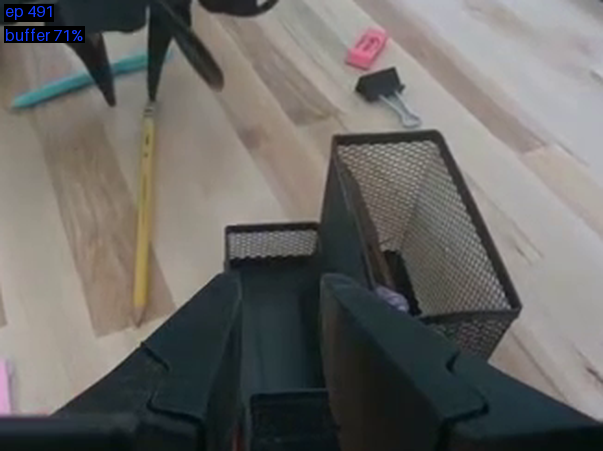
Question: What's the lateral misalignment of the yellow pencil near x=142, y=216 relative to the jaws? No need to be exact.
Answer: 63 mm left

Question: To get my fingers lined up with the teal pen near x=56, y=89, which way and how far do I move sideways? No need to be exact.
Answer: 141 mm left

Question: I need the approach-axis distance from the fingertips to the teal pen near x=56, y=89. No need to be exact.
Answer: 363 mm

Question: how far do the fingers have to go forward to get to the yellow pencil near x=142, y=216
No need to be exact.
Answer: 253 mm

